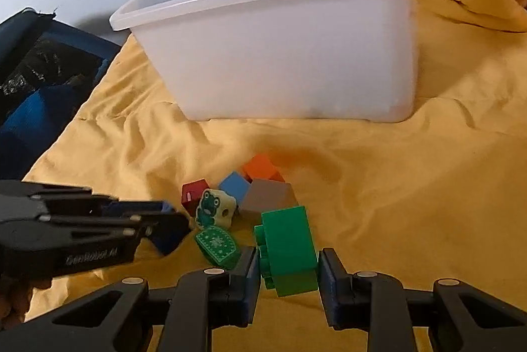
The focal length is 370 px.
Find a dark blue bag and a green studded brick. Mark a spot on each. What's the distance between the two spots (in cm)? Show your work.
Dark blue bag: pixel (23, 82), depth ≈ 92.8 cm
Green studded brick: pixel (288, 251), depth ≈ 13.4 cm
Difference across the image ≈ 89.0 cm
Depth difference = 92.8 - 13.4 = 79.4 cm
Distance = √(difference across the image² + depth difference²) = √(89.0² + 79.4²) = 119.3 cm
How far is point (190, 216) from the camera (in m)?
0.300
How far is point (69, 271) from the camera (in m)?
0.174
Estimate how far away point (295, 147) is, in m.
0.317
